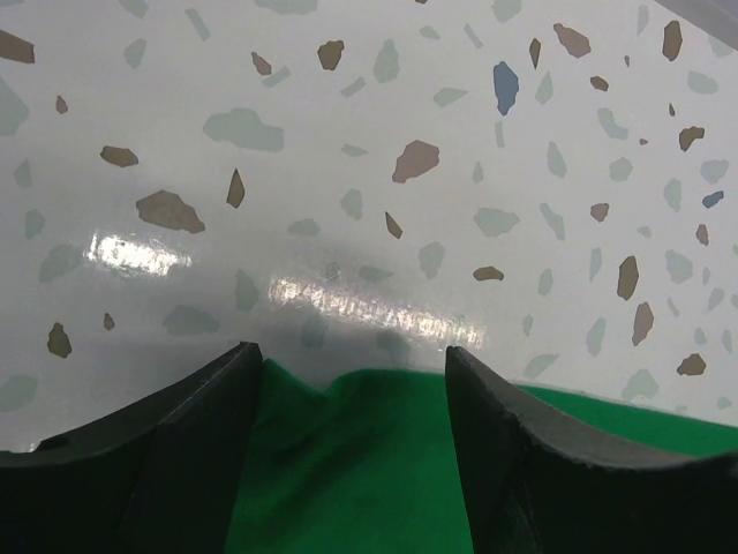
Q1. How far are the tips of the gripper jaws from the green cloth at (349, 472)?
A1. around 1.8 inches

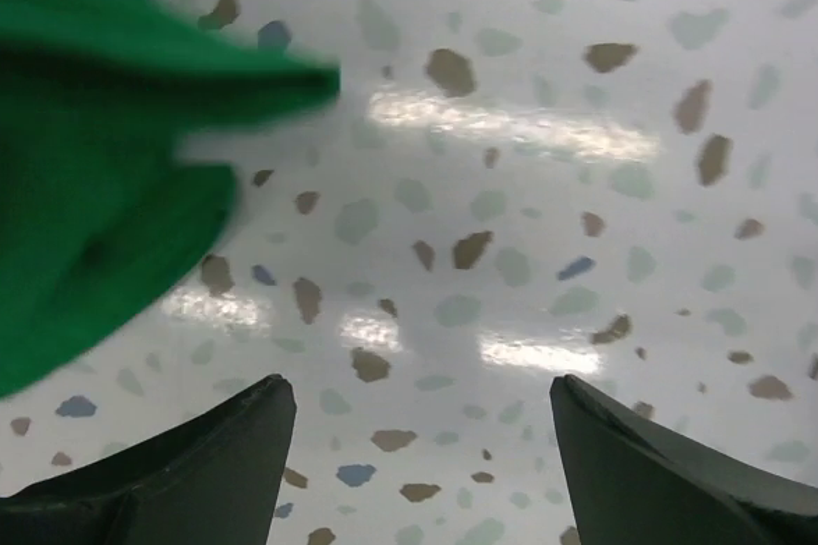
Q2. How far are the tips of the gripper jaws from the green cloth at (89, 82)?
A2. around 7.3 inches

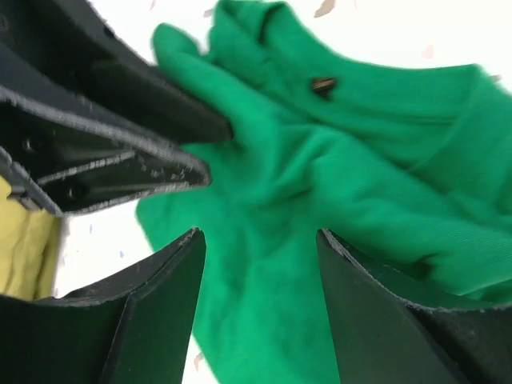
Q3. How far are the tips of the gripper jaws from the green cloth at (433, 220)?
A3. around 2.9 inches

